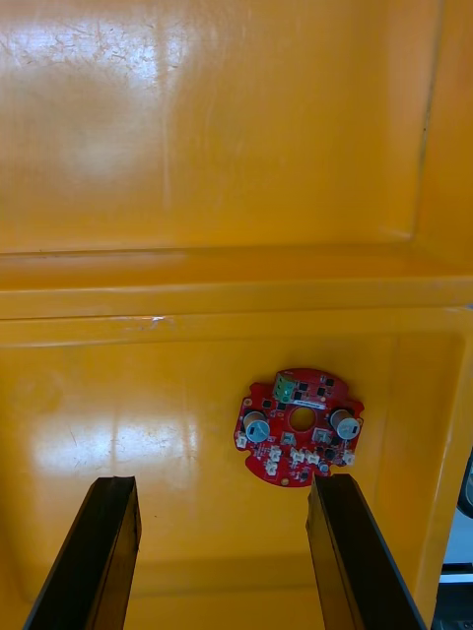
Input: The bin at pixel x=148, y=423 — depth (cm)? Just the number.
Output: 28
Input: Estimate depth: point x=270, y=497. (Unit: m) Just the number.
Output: 0.31
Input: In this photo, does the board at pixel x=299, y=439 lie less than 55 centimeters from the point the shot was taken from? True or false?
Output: True.
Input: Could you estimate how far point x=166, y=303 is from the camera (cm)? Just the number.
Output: 19
